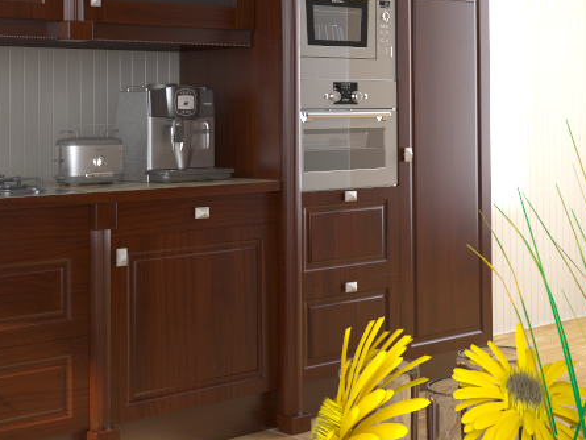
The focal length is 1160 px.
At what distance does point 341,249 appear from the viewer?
4.05 m

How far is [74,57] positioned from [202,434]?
4.33 ft

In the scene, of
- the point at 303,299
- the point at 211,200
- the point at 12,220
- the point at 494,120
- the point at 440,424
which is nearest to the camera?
the point at 440,424

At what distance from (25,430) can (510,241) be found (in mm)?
2801

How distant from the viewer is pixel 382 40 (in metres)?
4.11

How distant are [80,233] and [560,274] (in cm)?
303

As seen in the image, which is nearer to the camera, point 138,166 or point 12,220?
point 12,220

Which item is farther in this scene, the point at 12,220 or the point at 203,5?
the point at 203,5

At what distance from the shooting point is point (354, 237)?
4.08 m

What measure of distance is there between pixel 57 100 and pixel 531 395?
369cm

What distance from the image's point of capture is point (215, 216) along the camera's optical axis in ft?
12.1

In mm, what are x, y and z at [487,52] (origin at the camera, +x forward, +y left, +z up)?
(4460, -758, 651)

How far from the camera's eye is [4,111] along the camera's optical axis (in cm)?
385

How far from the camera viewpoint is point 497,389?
42 cm

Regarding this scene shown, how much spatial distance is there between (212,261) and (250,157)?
43 cm

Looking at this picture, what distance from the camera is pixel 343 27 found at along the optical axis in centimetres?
400

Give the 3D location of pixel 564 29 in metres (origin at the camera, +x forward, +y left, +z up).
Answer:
(5.66, -1.35, 0.94)

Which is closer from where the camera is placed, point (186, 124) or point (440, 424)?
point (440, 424)

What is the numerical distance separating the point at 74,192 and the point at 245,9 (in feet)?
3.02

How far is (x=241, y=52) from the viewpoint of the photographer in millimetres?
3963

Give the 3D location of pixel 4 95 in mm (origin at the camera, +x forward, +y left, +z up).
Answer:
(3850, 933, 408)

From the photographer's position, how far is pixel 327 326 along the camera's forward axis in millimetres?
4026

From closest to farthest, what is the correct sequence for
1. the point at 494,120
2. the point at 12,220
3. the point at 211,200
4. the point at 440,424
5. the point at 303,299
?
the point at 440,424 → the point at 12,220 → the point at 211,200 → the point at 303,299 → the point at 494,120
